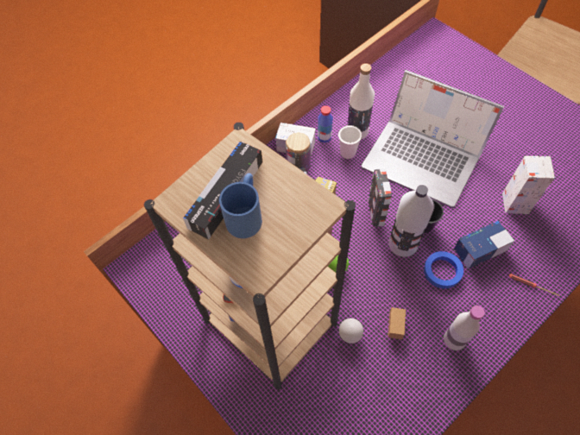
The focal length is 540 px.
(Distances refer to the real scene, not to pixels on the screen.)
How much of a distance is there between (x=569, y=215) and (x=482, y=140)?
1.129 feet

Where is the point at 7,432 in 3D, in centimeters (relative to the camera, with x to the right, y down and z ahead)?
(-121.1, 92.3, 223.5)

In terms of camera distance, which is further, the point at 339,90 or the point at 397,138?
the point at 339,90

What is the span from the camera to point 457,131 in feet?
5.813

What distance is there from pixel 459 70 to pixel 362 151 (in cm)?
51.5

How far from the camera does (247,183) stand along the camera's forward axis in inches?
35.14

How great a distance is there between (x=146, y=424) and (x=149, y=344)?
34.2 cm

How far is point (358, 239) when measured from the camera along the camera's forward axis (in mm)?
1670

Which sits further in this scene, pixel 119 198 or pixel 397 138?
pixel 119 198

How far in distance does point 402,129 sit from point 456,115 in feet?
0.615

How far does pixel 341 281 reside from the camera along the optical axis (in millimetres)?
1245

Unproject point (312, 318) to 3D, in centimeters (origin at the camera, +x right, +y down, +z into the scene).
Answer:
(5.5, 25.5, 136.5)

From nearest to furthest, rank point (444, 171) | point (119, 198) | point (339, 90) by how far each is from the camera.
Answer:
point (444, 171), point (339, 90), point (119, 198)

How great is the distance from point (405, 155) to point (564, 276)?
59.4cm

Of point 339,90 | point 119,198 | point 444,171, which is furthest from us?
point 119,198

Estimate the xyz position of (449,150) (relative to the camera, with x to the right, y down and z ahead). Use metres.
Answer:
(0.527, -0.222, 1.807)

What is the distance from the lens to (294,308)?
3.965 ft

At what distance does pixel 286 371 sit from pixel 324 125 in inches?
31.40

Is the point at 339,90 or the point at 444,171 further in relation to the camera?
the point at 339,90

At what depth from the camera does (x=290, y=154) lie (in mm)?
1699

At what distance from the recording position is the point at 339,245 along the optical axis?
1.094 meters

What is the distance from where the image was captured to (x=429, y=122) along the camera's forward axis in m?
1.800

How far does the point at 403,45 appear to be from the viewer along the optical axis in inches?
81.41
